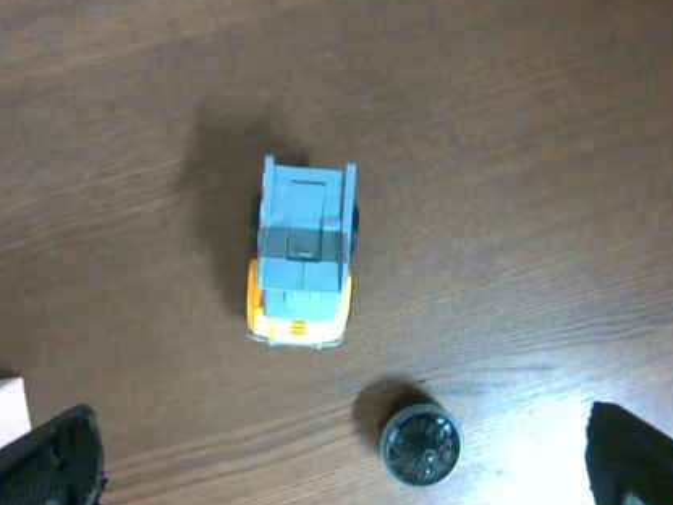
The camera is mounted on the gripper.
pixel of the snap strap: No snap strap in this image.
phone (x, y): Not in the image.
truck (x, y): (304, 253)
